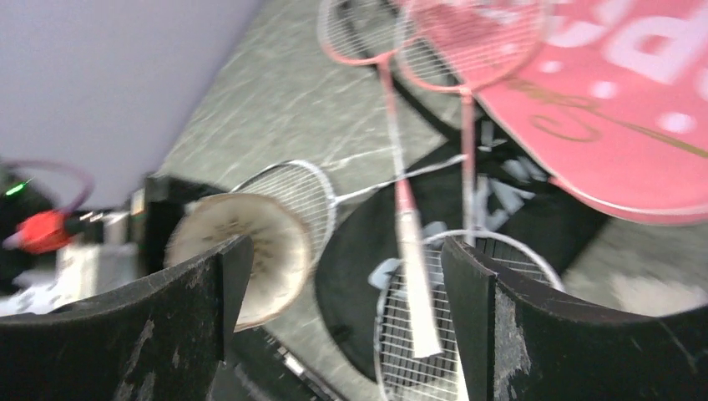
<question>To slip past the pink cover near (x=600, y=106) without contact, should the gripper travel along the left or right part of the frame?
a) right b) left</question>
<answer>b</answer>
<question>Which vertical edge of the picture, right or left, is nearest to the black cover near (x=556, y=225)?
a) right b) left</question>
<answer>a</answer>
